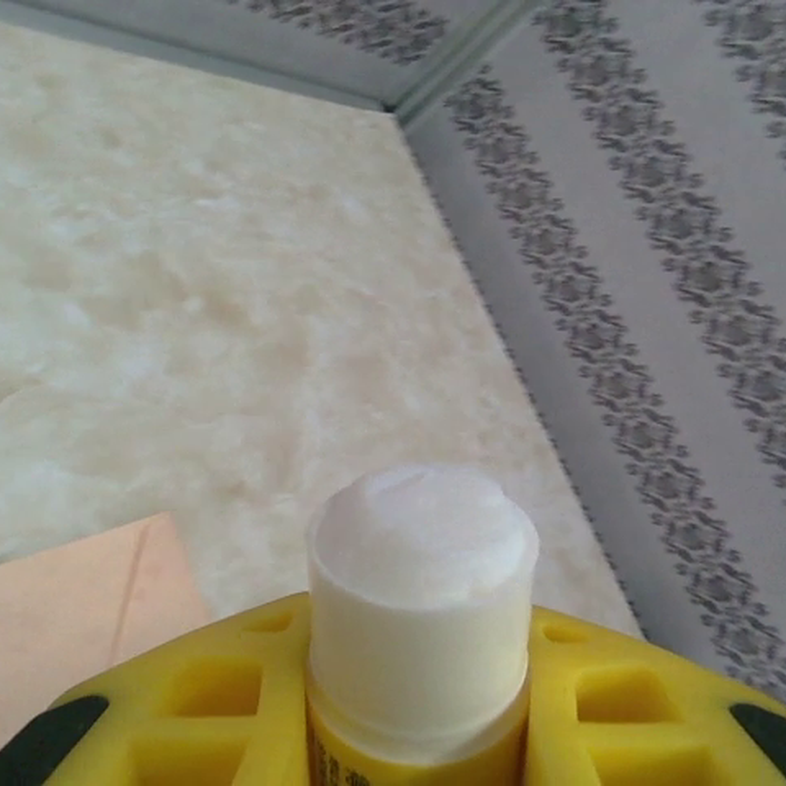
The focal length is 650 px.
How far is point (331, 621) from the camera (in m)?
0.062
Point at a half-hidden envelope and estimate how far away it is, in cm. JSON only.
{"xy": [51, 618], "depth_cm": 30.2}
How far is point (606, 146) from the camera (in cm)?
66.6
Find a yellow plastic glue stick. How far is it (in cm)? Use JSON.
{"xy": [421, 552], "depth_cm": 5.9}
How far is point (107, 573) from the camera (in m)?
0.327
